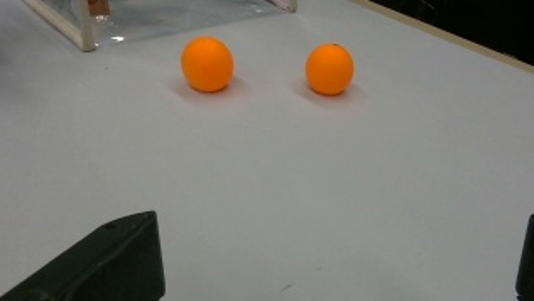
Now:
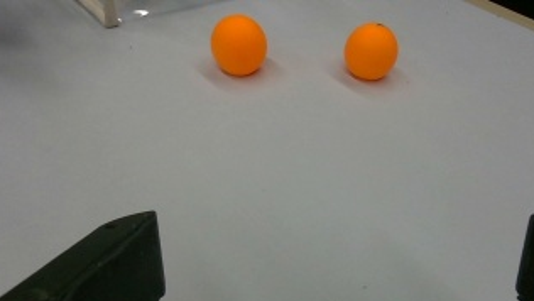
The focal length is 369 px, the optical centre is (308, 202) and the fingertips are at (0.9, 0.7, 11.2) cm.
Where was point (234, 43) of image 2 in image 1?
[203, 63]
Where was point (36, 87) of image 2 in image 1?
[14, 101]
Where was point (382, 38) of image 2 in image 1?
[339, 57]
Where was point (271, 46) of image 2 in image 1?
[237, 65]
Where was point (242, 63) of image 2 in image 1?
[211, 80]
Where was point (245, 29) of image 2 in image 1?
[213, 50]
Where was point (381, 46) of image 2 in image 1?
[338, 64]
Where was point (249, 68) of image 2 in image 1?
[217, 85]
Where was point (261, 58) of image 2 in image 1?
[228, 76]
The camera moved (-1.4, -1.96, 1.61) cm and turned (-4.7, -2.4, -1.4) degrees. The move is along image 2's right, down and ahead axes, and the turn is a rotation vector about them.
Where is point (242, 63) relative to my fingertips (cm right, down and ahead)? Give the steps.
Same point in image 1: (211, 80)
Lens distortion: small
With the camera's turn undone = (211, 80) rotated by (4.7, 2.4, 1.4) degrees = (228, 45)
Parallax in y = 45 - 63 = -18 px
Pixels from centre = 45 - 202 = -157 px
Depth = (focal length * move down - pixels from centre * move ahead) / parallax = (369 * (-1.96) - (-157) * 1.61) / (-18) = (-723.24 - (-252.77)) / (-18) = -470.47 / (-18) = 26.1 cm
Right of the camera = (x - centre x) * depth / focal length = (242 - 308) * 26.1 / 369 = -4.7 cm
Down from the camera = (y - centre y) * depth / focal length = (63 - 202) * 26.1 / 369 = -9.8 cm
From the fingertips = (right, down, depth) - fingertips = (-4.7, -9.8, 26.1) - (0.9, 0.7, 11.2) = (-5.6, -10.5, 14.9) cm
Is that point where the fingertips would close? no
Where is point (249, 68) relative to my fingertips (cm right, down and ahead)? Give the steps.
Same point in image 1: (217, 85)
Lens distortion: small
With the camera's turn undone = (217, 85) rotated by (4.7, 2.4, 1.4) degrees = (234, 50)
Parallax in y = 50 - 68 = -18 px
Pixels from centre = 50 - 202 = -152 px
Depth = (focal length * move down - pixels from centre * move ahead) / parallax = (369 * (-1.96) - (-152) * 1.61) / (-18) = (-723.24 - (-244.72)) / (-18) = -478.52 / (-18) = 26.6 cm
Right of the camera = (x - centre x) * depth / focal length = (249 - 308) * 26.6 / 369 = -4.3 cm
Down from the camera = (y - centre y) * depth / focal length = (68 - 202) * 26.6 / 369 = -9.7 cm
From the fingertips = (right, down, depth) - fingertips = (-4.3, -9.7, 26.6) - (0.9, 0.7, 11.2) = (-5.2, -10.4, 15.4) cm
Is that point where the fingertips would close? no
